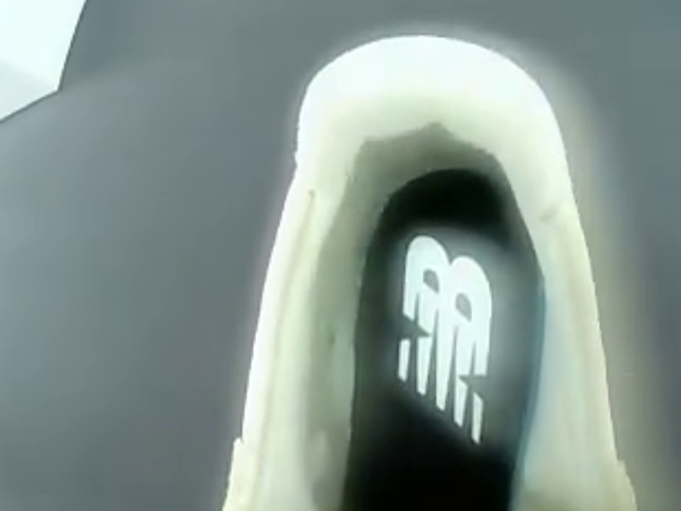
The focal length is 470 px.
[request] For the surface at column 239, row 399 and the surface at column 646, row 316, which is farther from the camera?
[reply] The surface at column 239, row 399
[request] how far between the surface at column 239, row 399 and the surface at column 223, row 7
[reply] 0.194 m
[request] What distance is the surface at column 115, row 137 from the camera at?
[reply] 0.218 m
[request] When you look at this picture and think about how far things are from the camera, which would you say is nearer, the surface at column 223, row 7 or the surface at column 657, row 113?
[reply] The surface at column 657, row 113
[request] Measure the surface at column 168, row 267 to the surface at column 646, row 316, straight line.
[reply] 0.206 m
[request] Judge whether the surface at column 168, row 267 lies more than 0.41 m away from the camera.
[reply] Nope
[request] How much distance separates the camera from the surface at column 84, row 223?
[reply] 0.216 m
